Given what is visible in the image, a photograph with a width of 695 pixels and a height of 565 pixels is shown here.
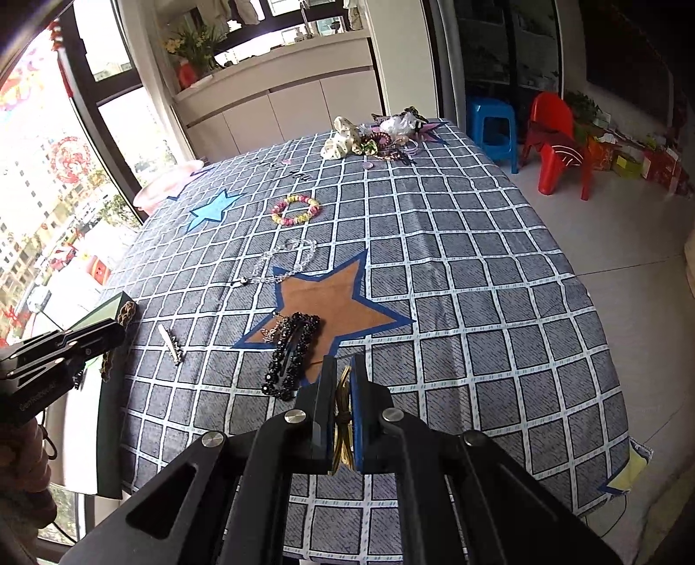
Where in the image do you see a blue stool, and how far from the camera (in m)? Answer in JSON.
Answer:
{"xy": [493, 126], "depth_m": 1.116}

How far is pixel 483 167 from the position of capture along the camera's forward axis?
351 mm

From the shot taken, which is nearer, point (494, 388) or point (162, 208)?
point (494, 388)

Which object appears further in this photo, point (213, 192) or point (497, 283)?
point (213, 192)

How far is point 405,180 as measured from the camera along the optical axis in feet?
1.167

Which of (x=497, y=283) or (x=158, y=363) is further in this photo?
(x=158, y=363)

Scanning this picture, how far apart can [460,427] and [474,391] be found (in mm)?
28

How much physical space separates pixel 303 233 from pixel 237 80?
135.4cm

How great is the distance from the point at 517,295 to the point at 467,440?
0.656ft

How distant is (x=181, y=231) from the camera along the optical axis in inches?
16.72

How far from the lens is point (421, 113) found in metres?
1.082

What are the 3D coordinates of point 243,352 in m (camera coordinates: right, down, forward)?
(-0.091, 0.052, 0.237)

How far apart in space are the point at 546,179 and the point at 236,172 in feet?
4.905

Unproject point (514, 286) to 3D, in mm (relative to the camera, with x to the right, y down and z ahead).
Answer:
(165, -10, 214)

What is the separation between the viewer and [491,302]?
212mm

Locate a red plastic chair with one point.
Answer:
(550, 111)

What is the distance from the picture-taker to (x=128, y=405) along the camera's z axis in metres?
0.220

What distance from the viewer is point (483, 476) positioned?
4.8 centimetres

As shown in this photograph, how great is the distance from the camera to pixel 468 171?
0.357m
